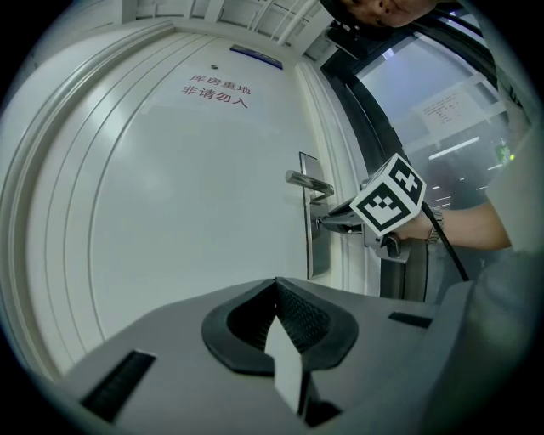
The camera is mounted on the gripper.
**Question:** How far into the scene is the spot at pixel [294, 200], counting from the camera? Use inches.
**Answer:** 11.6 inches

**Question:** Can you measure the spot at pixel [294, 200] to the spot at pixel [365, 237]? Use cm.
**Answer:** 16.8 centimeters

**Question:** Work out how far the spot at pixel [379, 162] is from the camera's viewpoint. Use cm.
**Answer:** 47.1 centimeters

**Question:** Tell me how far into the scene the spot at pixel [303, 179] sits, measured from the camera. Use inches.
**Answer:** 9.0 inches

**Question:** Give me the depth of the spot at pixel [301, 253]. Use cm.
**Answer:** 27.7 centimeters

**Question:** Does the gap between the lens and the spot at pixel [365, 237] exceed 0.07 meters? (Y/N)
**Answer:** Y

